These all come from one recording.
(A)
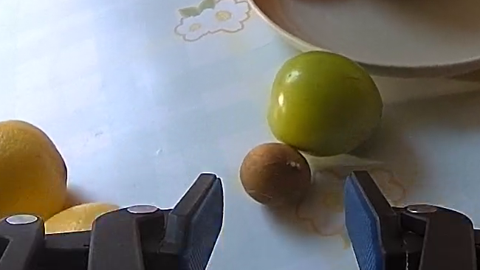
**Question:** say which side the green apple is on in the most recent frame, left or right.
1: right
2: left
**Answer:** 1

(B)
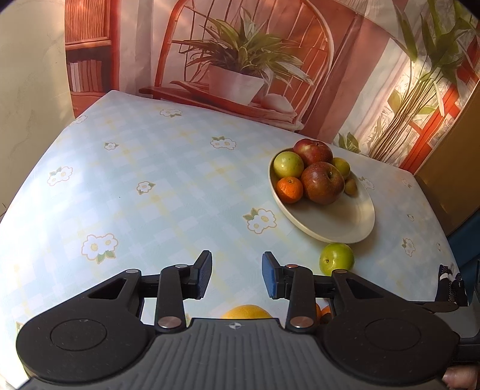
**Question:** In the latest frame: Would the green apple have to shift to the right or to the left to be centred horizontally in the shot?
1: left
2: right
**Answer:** 1

